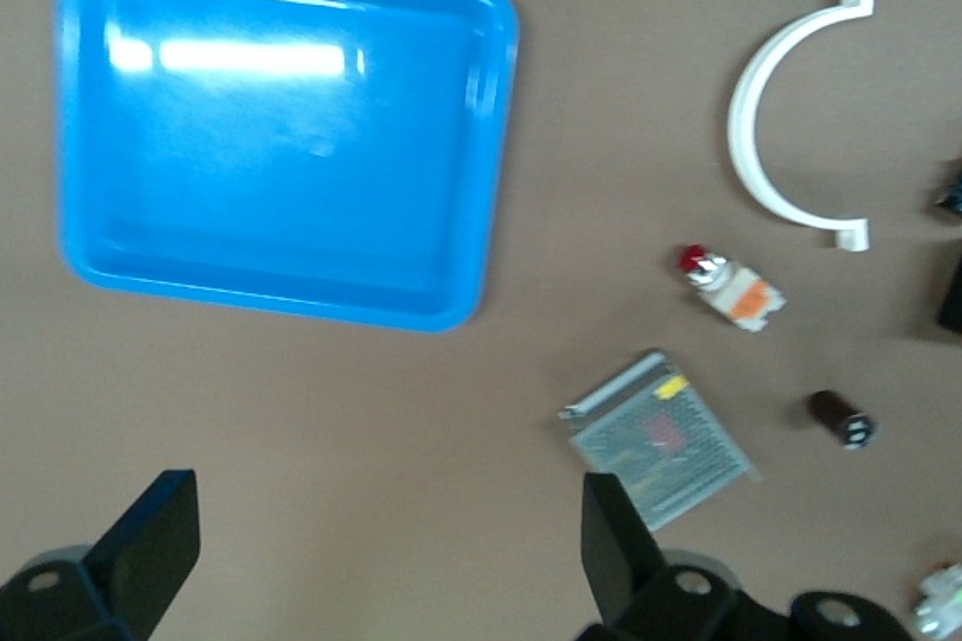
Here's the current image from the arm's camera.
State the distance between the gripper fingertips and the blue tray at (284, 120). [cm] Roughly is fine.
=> Around 40 cm, I'd say.
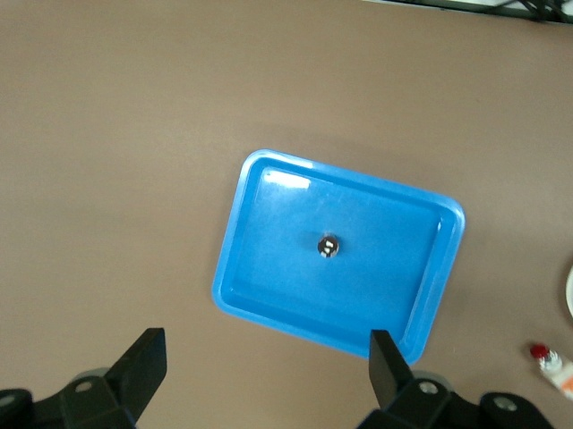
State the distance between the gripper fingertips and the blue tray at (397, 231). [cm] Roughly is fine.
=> Around 41 cm, I'd say.
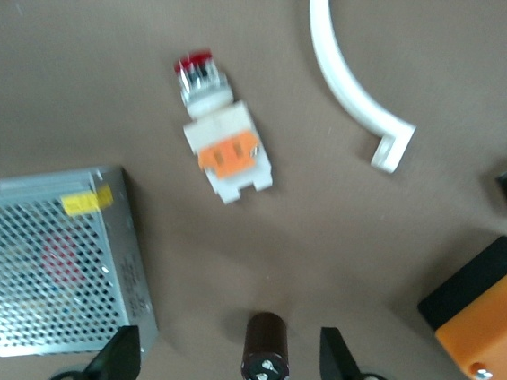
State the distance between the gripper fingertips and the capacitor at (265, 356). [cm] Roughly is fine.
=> Around 5 cm, I'd say.
